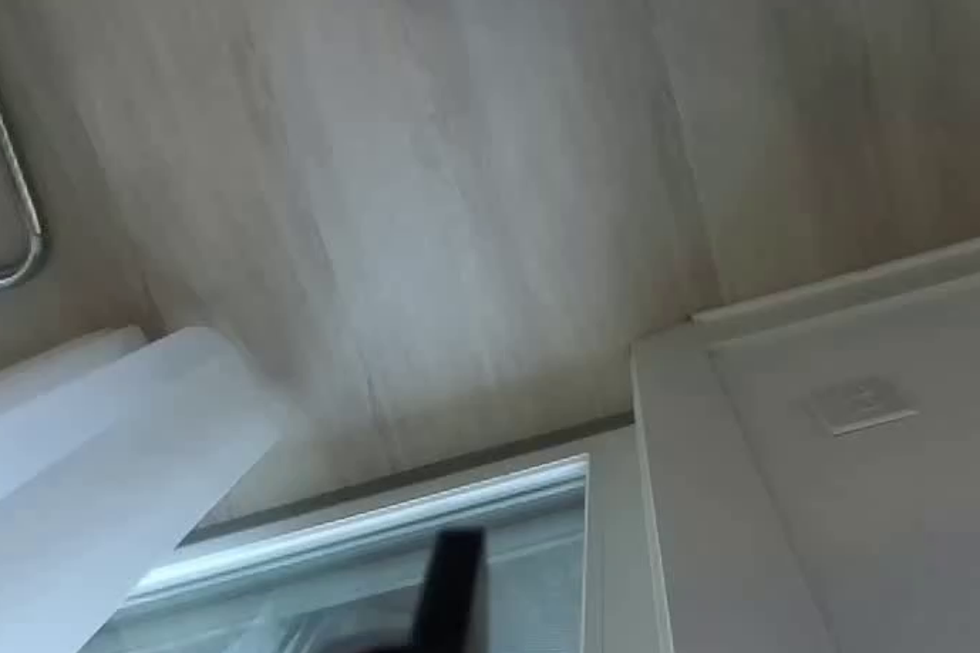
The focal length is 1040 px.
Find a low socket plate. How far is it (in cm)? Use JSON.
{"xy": [859, 406], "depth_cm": 84.5}
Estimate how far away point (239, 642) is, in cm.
132.7
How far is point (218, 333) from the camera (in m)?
1.30
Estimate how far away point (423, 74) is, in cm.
119.7
